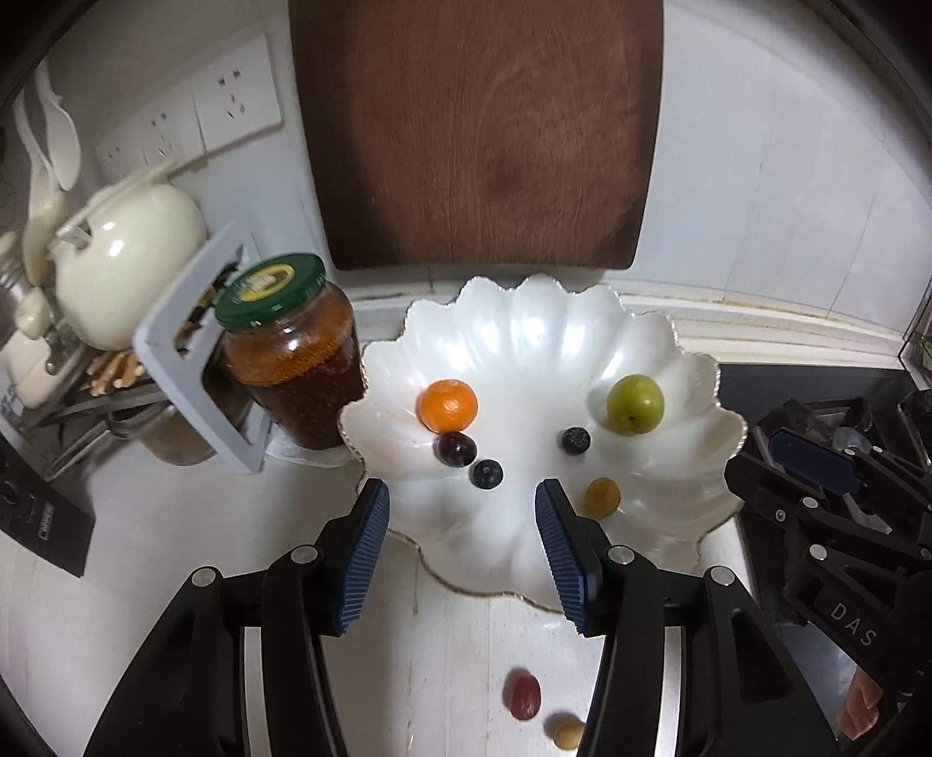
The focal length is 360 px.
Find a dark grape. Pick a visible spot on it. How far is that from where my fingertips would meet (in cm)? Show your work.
Where the fingertips would meet: pixel (461, 488), depth ≈ 13.1 cm
Dark grape: pixel (457, 449), depth ≈ 25.3 cm
Forward = object depth - fingertip depth = 25.3 - 13.1 = 12.2 cm
Right of the fingertips ≈ -0.3 cm
Down from the fingertips ≈ 0.4 cm
Straight-line distance = √(forward² + right² + down²) = √(12.2² + (-0.3)² + 0.4²) = 12.2 cm
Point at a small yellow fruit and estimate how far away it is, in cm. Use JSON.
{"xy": [601, 498], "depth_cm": 22.2}
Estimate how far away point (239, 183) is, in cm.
24.5
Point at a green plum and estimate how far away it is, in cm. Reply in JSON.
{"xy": [635, 403], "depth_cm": 24.8}
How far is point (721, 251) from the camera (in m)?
0.288
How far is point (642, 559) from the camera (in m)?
0.071
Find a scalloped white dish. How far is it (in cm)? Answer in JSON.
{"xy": [525, 343], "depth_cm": 33.4}
